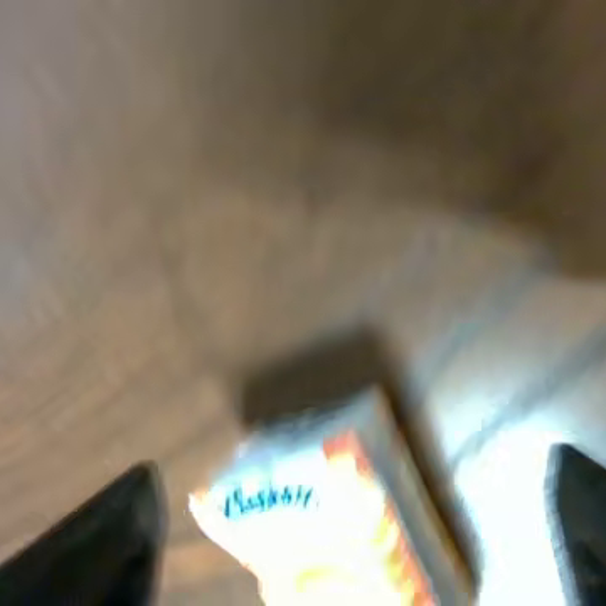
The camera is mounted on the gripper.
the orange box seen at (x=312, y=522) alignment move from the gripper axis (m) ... left 0.007; down 0.030
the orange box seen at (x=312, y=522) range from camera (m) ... 0.128
